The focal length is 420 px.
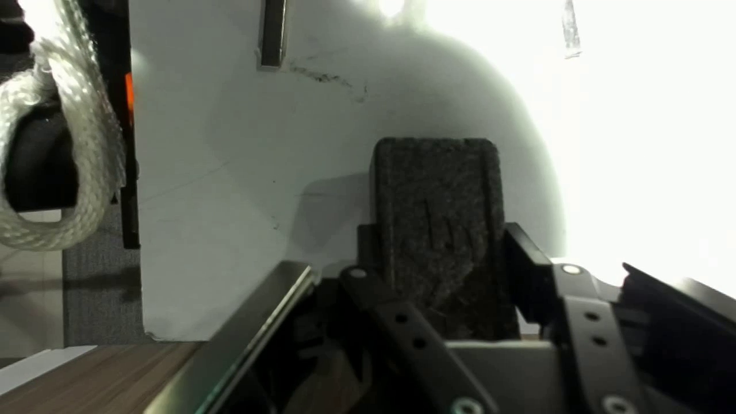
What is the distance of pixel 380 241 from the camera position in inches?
5.91

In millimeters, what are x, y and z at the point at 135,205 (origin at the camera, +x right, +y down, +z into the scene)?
(-119, -1, 217)

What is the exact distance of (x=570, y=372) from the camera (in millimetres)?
83

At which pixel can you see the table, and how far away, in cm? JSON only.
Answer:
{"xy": [212, 144], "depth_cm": 20.7}

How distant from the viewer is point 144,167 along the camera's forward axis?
0.208 metres

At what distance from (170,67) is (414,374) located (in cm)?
19.5

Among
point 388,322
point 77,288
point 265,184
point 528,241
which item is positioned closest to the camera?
point 388,322

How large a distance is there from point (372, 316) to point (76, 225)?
0.740ft

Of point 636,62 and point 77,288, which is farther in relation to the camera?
point 77,288

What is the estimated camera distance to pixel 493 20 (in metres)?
0.203

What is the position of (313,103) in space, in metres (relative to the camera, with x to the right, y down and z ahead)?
(-0.026, -0.051, 0.206)

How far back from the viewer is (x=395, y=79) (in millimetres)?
204

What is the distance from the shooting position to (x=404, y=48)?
204mm

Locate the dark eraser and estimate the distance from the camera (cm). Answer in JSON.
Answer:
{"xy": [440, 218], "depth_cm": 15.6}

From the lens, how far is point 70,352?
3.570 ft

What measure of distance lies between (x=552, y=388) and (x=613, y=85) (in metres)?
0.172

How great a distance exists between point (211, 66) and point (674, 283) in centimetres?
20.6

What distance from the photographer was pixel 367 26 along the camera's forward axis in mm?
205

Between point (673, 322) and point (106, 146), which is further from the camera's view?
point (106, 146)
